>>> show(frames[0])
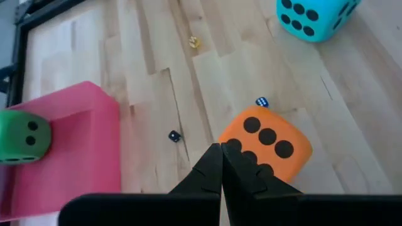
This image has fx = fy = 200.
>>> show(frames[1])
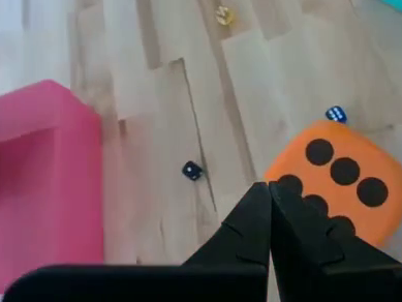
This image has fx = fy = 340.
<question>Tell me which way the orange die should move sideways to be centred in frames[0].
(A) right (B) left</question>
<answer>B</answer>
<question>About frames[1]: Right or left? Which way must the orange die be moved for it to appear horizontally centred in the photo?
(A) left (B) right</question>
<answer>A</answer>
